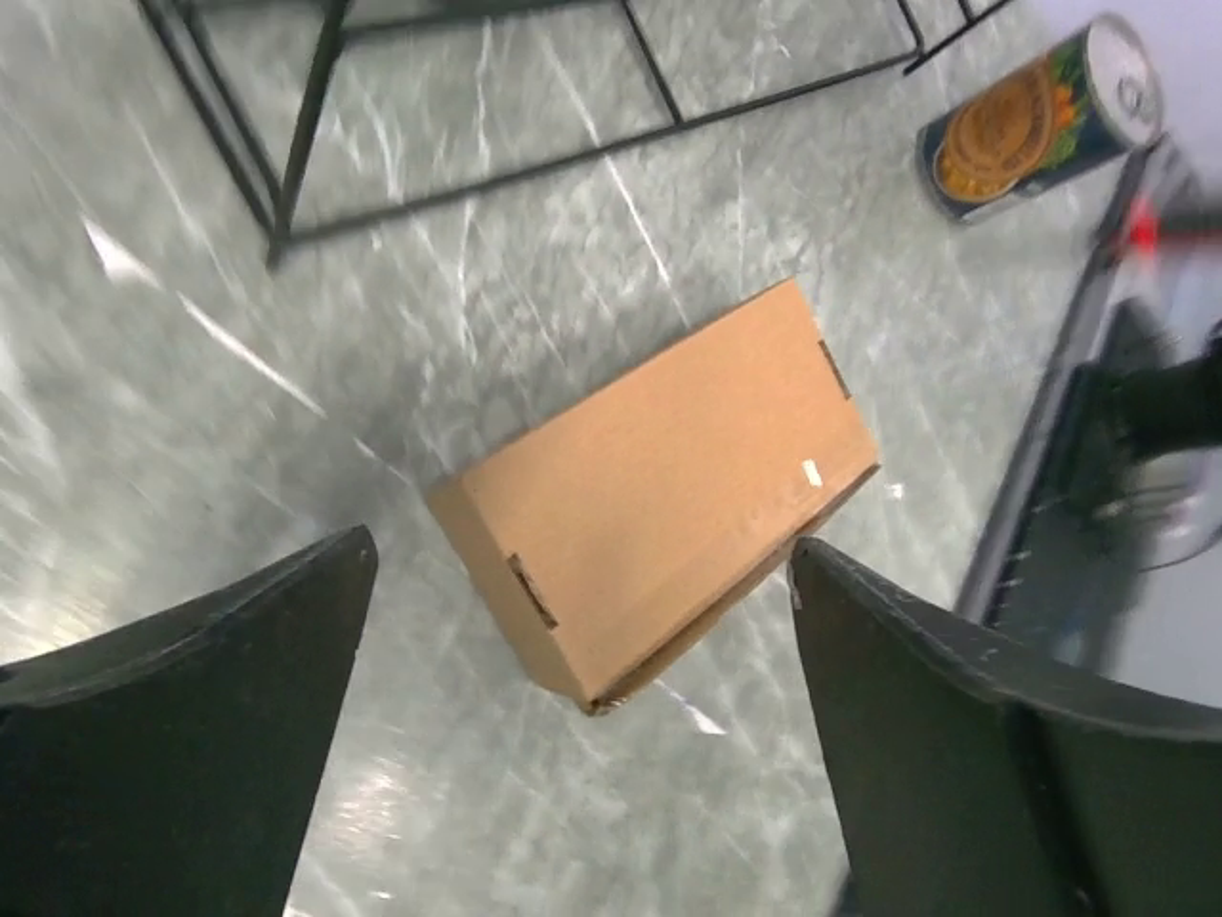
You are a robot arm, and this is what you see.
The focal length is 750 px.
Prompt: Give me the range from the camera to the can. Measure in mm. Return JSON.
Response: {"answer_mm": 407}

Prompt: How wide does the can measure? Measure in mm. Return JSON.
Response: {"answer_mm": 70}

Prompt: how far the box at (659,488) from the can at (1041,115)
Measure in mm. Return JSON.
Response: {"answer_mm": 320}

